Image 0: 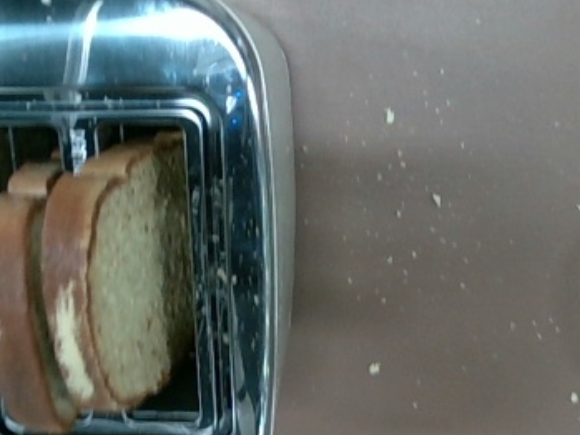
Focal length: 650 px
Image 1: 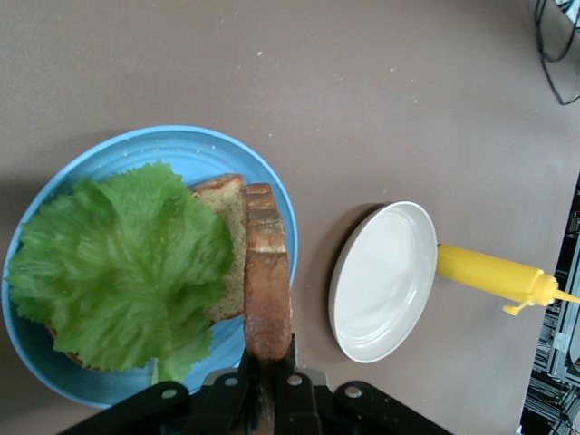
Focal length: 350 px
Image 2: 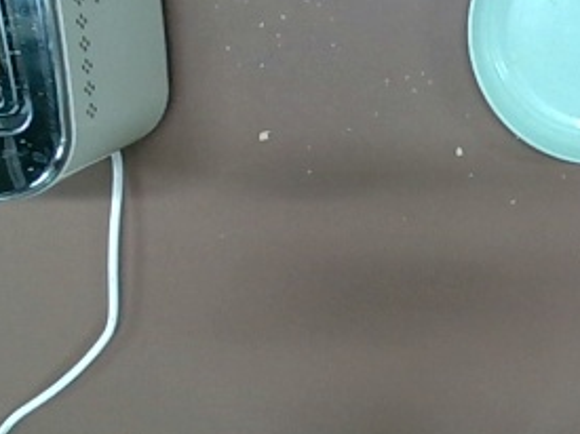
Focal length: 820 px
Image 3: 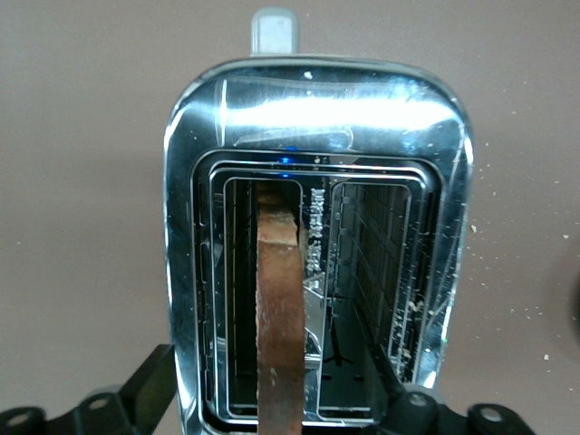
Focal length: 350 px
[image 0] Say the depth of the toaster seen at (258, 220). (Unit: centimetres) Around 26.7 cm.
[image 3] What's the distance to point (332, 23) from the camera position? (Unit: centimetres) The camera is 30.9 cm from point (332, 23).
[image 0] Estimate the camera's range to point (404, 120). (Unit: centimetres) Somewhere near 43.0 cm.
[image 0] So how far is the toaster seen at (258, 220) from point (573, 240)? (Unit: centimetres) It's about 27.4 cm.
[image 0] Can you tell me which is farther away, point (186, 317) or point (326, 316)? Point (326, 316), by depth.
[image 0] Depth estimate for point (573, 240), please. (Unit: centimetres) The camera is 44.3 cm from point (573, 240).
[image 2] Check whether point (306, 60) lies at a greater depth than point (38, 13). yes
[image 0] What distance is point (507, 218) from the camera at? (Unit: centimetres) I'd estimate 44.2 cm.
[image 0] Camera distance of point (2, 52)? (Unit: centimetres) 25.1 cm or so.
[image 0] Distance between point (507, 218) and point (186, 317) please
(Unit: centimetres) 24.5 cm
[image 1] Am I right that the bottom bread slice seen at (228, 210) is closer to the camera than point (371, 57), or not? yes
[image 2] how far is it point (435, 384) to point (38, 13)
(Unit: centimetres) I get 41.5 cm.
